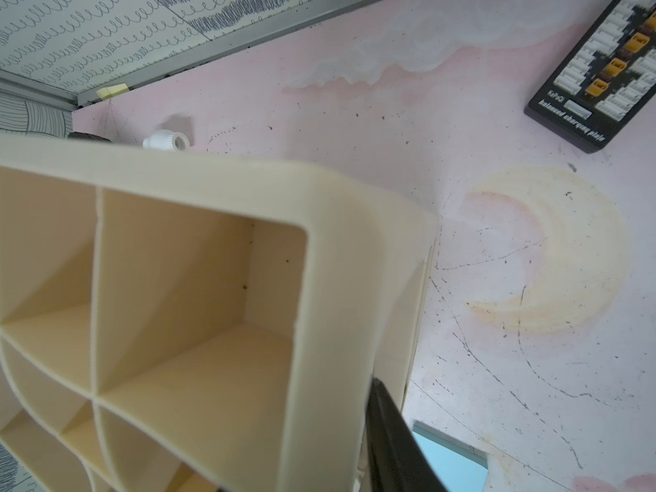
Q1. Could you estimate how far the surface at (194,77) is from the camera?
A1. 41.0cm

Q2. Which is the far one, the surface at (567,439) or the surface at (123,137)?
A2. the surface at (123,137)

Q3. How far does the surface at (116,81) lie from the point of view of this shot?
A3. 50.1cm

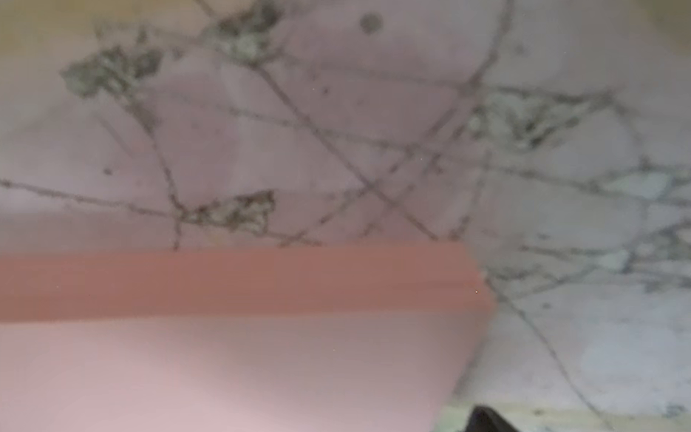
Q4. Could you estimate how far the surface at (652,135) is from the camera?
A4. 7.8cm

Q5. How far does the surface at (458,149) lie from the point of view of this shot?
A5. 7.1cm

